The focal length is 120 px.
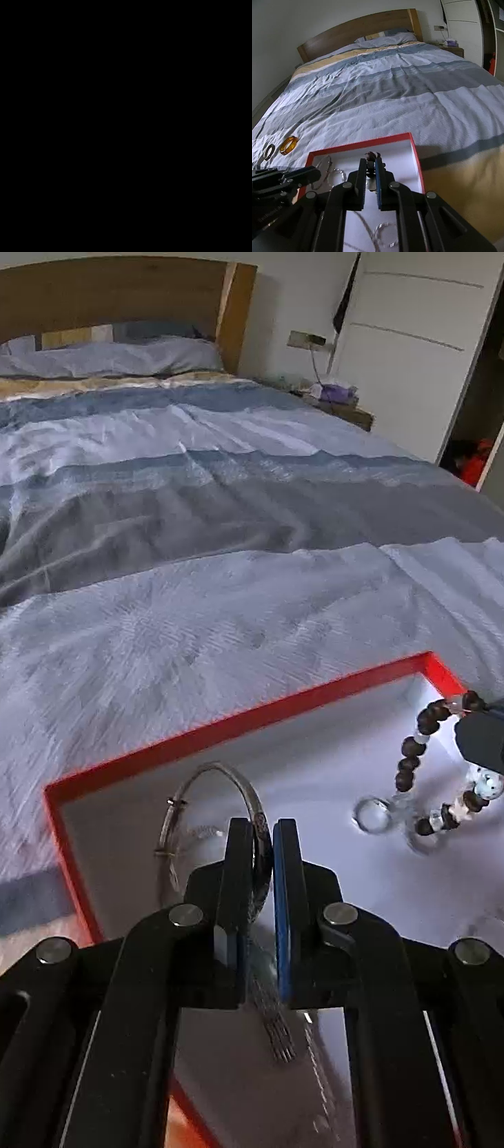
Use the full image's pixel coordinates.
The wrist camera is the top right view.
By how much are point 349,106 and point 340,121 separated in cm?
6.2

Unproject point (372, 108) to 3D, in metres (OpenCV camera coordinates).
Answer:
(-0.014, -0.047, 0.312)

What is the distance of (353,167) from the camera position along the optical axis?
209 mm

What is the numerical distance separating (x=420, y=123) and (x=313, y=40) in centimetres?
194.5

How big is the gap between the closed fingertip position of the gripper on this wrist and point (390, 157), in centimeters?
8.2

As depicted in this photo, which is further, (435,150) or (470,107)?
(470,107)

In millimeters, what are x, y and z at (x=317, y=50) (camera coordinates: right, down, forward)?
(-899, -1161, 1373)

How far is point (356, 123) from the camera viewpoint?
0.952 feet

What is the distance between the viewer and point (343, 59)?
1076 millimetres

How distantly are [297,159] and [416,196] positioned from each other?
0.303 meters

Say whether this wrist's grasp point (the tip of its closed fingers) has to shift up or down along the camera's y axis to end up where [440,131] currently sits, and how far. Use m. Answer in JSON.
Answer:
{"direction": "up", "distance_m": 0.031}

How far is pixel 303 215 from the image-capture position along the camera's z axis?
0.141 ft

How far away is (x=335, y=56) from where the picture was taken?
1140 mm

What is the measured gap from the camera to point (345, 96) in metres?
0.411

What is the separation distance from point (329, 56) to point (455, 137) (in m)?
1.497

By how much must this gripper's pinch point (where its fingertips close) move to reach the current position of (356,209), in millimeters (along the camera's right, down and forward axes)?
(-7, 13, -64)

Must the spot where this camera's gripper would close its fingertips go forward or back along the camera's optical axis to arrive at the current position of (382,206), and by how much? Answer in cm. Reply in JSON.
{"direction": "back", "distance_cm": 6.3}

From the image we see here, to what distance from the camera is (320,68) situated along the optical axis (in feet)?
3.568

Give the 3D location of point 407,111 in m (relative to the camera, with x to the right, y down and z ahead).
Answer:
(0.069, -0.034, 0.267)

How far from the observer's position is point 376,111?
0.299 m

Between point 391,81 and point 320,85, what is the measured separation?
0.455 meters

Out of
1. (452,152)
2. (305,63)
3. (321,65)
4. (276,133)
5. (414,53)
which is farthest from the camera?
(305,63)

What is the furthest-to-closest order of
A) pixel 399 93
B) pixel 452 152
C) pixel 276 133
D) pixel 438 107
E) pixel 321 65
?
pixel 321 65
pixel 276 133
pixel 399 93
pixel 438 107
pixel 452 152

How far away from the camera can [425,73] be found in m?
0.391

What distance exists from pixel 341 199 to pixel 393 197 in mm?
34

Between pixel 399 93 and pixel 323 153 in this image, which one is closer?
pixel 323 153

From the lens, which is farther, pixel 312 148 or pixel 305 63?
pixel 305 63
